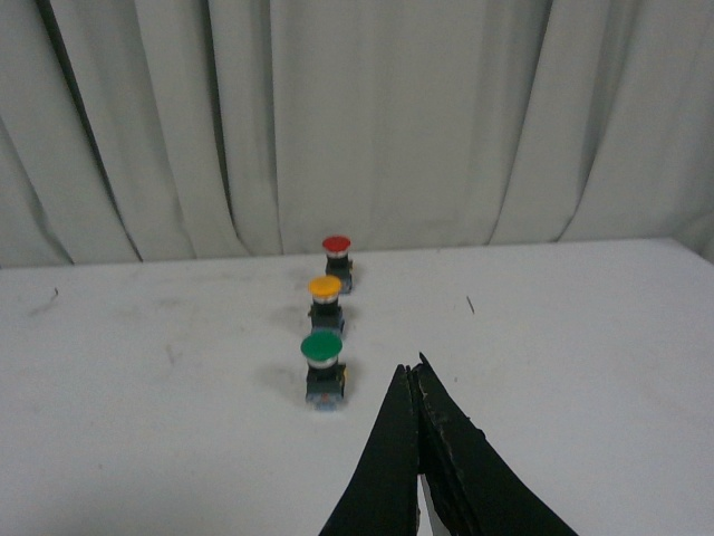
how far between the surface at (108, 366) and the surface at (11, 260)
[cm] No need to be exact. 35cm
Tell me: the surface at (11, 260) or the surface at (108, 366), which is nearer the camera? The surface at (108, 366)
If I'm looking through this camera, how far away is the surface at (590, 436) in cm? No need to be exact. 40cm
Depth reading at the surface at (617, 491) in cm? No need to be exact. 35cm
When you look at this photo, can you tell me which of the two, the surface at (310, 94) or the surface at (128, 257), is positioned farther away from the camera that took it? The surface at (128, 257)
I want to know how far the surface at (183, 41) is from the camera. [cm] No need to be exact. 51cm
